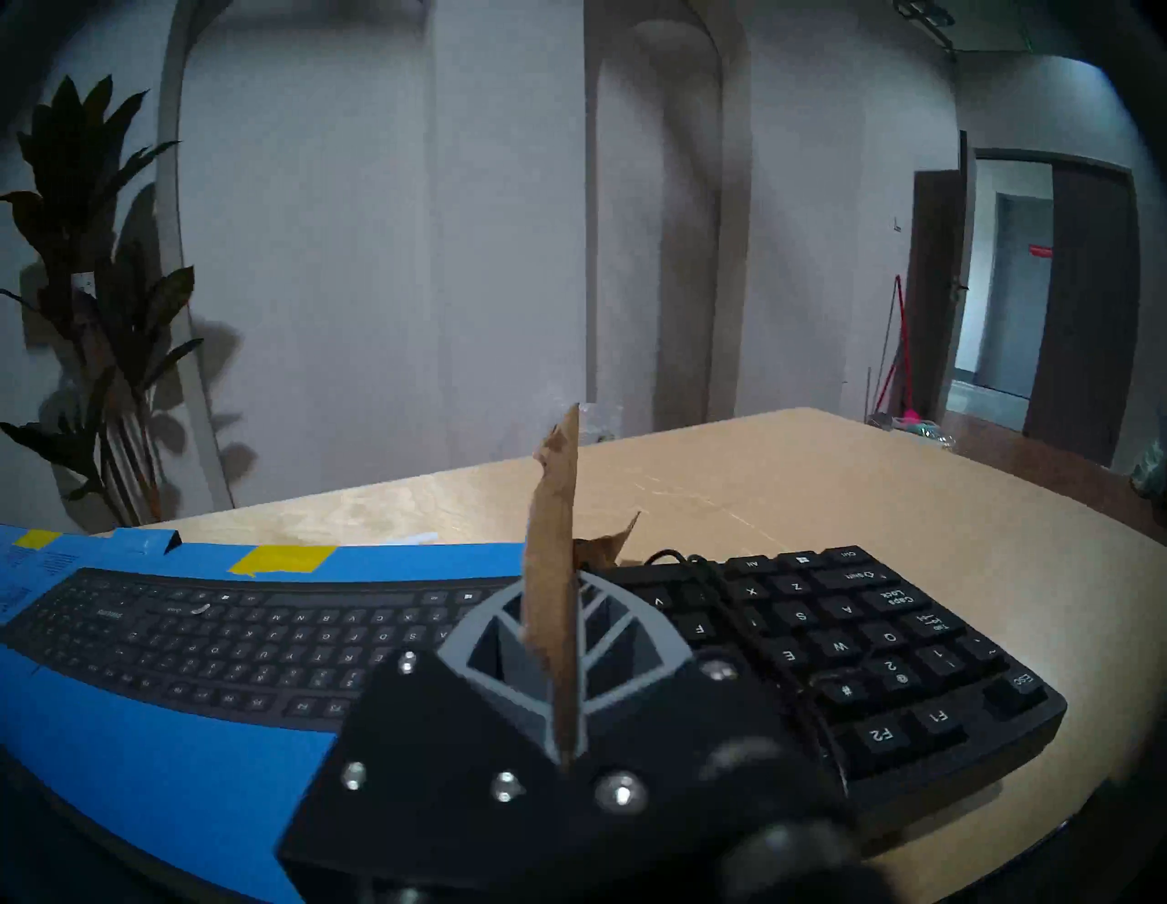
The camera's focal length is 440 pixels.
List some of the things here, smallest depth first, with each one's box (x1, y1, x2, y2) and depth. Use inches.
1. clear plastic object: [579, 402, 623, 446], 56.2 in
2. dark wooden door: [890, 132, 972, 422], 106.1 in

